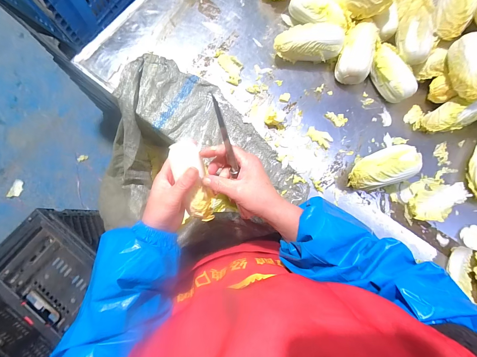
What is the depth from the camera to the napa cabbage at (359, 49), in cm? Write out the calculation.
Edges: (369, 21), (347, 84)
Real size parallel to the image plane: about 15.3 cm
Size in the image = sqrt((369 - 347)^2 + (84 - 21)^2) = 67 px
Focal length: about 240 px
Distance from the camera = focal length * real size / size in the image = 240 * 15.3 / 67 = 54.8 cm
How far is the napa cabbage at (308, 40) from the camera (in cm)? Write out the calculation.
Edges: (273, 43), (344, 42)
Real size parallel to the image plane: about 15.9 cm
Size in the image = sqrt((344 - 273)^2 + (43 - 42)^2) = 71 px
Distance from the camera = focal length * real size / size in the image = 240 * 15.9 / 71 = 53.7 cm
